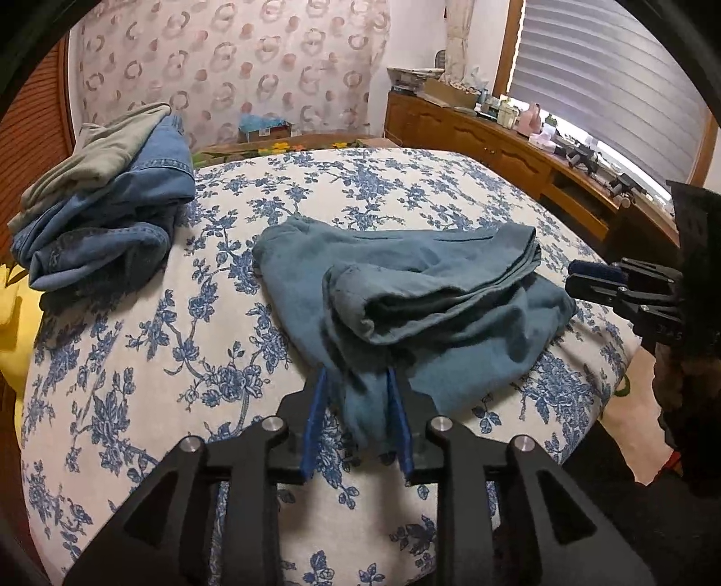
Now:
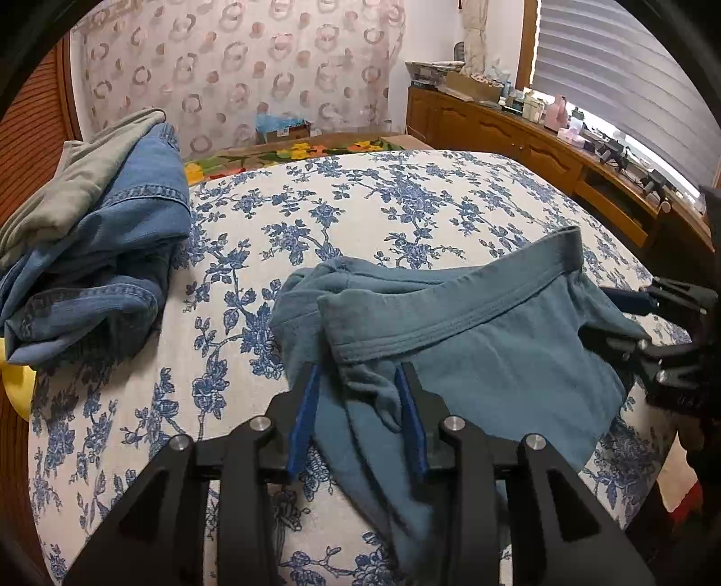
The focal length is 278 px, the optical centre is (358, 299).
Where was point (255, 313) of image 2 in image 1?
[240, 255]
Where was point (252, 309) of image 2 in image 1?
[238, 253]
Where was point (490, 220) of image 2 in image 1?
[434, 200]
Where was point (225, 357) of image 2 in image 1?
[216, 281]
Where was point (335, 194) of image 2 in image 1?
[306, 179]
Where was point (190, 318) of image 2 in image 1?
[189, 259]
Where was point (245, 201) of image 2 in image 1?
[233, 183]
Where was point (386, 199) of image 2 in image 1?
[347, 184]
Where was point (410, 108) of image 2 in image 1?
[389, 112]
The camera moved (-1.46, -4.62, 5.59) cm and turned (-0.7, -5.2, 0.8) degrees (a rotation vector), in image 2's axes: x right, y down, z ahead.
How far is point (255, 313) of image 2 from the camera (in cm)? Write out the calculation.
In image 1: (240, 255)
Lens distortion: too large to triangulate
Depth by eye ≈ 16.3 cm
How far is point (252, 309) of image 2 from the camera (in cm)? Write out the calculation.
In image 1: (238, 253)
Lens distortion: too large to triangulate
Depth by eye ≈ 16.5 cm
